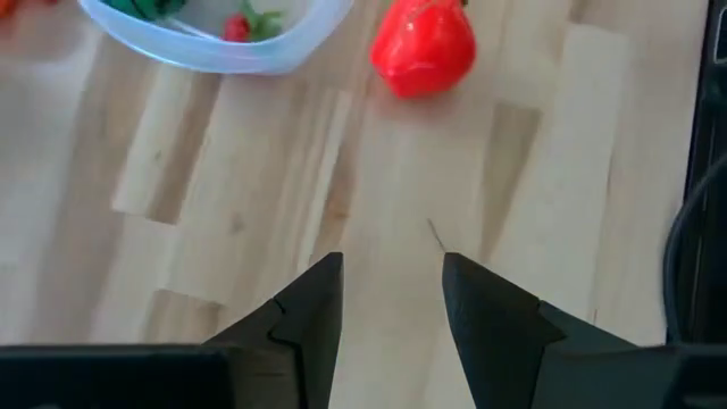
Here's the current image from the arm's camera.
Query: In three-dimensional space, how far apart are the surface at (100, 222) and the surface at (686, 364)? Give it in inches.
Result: 10.7
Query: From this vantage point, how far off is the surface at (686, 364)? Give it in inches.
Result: 1.4
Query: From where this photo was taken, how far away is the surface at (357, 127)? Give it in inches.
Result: 9.2
